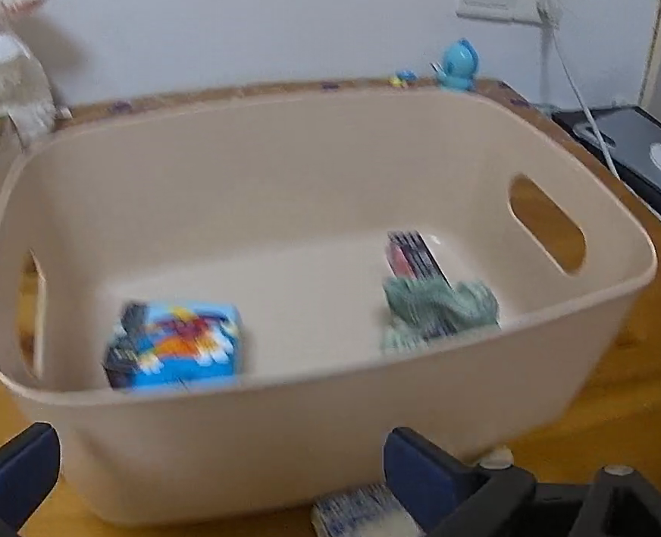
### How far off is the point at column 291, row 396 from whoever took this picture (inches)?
6.8 in from the camera.

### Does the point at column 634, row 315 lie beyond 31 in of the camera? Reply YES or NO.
NO.

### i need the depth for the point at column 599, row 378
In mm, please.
The camera is 332 mm from the point at column 599, row 378.

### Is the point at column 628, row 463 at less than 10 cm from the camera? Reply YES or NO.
NO.

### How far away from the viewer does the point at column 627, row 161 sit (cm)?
Close to 66.0 cm.

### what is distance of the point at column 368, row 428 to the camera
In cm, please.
Maybe 20.6 cm.

